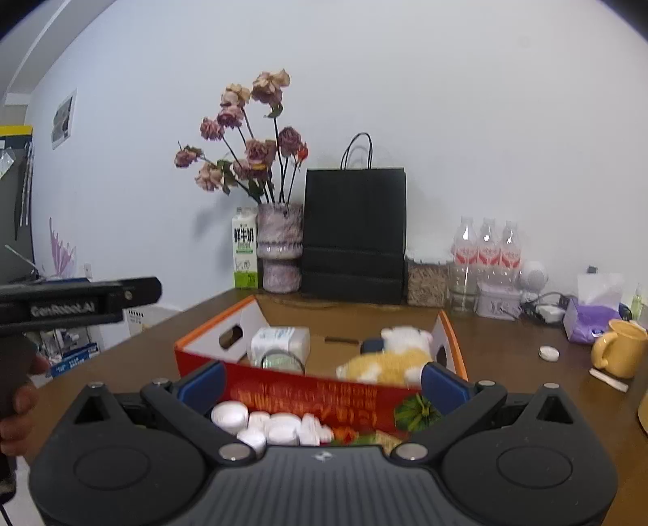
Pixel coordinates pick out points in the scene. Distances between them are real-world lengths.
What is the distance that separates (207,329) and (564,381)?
54.2cm

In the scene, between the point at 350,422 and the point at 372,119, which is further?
the point at 372,119

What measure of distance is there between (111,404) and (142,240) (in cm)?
126.7

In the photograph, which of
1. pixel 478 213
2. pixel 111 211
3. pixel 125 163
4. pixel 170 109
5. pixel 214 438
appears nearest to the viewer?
pixel 214 438

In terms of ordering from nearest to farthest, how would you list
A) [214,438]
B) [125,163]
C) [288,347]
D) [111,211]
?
[214,438] → [288,347] → [125,163] → [111,211]

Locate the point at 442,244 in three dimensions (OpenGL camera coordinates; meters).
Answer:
(0.308, 0.125, -0.744)

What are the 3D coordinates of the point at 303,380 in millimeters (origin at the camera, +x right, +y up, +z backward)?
(-21, -86, -285)

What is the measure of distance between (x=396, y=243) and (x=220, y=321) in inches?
17.10

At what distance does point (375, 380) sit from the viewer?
11.54 inches

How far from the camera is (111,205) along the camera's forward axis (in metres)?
1.115

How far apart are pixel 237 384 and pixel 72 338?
1.825 metres

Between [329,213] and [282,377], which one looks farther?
[329,213]

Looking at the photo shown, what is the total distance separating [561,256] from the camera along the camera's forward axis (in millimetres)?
634

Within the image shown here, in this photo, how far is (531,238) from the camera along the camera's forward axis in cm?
65.5

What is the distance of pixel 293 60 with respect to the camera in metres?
0.720

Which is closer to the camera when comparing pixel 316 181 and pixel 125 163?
pixel 316 181

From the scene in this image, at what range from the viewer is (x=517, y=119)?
58.0cm

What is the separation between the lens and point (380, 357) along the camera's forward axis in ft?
1.022

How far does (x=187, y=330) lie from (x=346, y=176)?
19.56 inches

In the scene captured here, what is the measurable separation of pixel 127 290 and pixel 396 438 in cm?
27.7

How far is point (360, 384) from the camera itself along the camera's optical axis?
0.271 metres

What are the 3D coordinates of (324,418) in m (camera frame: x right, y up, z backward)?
(-0.001, -0.131, -0.295)

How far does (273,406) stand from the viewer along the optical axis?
1.008 feet
